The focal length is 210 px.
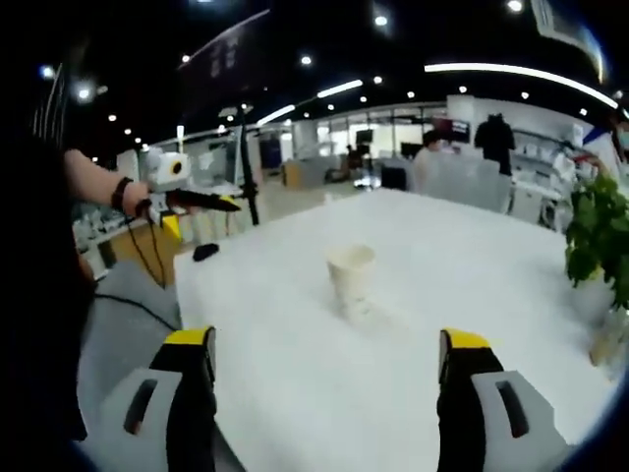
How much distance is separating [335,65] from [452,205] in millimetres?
3804

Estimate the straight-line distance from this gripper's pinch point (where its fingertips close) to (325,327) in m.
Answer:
0.208

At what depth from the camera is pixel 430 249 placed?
52.2 cm

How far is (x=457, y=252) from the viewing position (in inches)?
19.26

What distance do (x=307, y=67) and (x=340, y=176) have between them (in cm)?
306.0

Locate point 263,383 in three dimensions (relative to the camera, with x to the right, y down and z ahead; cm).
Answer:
(-8.2, 19.2, 22.3)

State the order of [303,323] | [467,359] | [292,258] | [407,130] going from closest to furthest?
1. [467,359]
2. [303,323]
3. [292,258]
4. [407,130]

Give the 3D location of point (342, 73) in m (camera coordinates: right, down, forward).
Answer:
(0.363, -3.432, 3.287)

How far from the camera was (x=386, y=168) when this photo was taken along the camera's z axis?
4.331 metres

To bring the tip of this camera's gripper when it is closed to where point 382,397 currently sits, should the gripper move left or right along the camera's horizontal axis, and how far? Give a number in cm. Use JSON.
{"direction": "right", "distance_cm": 5.9}

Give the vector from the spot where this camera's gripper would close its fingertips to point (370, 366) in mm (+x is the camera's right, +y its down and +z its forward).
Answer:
(50, 116, 113)

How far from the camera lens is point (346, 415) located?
17.7cm

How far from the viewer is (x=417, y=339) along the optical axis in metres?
0.269

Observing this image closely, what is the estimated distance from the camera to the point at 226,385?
211mm

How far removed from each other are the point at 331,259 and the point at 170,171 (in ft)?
1.029

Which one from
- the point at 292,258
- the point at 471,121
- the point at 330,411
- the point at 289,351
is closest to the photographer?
the point at 330,411

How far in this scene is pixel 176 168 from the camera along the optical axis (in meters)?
0.280

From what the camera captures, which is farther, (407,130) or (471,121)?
(407,130)

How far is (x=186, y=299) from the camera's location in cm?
38.9

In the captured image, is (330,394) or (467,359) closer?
(467,359)

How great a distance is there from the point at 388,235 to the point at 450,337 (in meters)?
0.548

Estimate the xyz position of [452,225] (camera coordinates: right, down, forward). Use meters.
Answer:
(0.468, -0.051, 0.663)

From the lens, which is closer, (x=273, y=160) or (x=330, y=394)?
(x=330, y=394)

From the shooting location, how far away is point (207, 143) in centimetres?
488.0

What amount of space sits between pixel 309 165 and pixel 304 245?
4949 millimetres

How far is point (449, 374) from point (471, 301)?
34.0 cm

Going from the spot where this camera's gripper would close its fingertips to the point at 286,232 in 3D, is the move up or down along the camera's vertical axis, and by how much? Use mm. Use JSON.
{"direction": "up", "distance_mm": 80}
